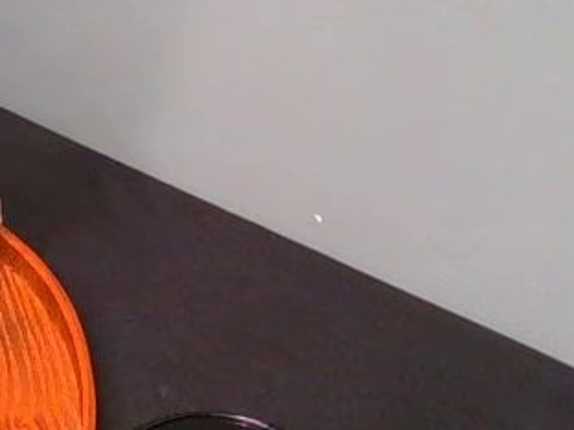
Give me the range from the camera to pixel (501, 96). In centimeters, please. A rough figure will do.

Its depth is about 33 centimeters.

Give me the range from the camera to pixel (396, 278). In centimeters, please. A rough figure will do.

Somewhere near 38 centimeters.

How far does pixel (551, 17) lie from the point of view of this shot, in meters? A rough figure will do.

I'd estimate 0.31 meters.

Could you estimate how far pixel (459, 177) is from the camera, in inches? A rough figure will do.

About 14 inches.

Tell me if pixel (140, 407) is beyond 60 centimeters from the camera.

No

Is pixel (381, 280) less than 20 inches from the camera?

Yes

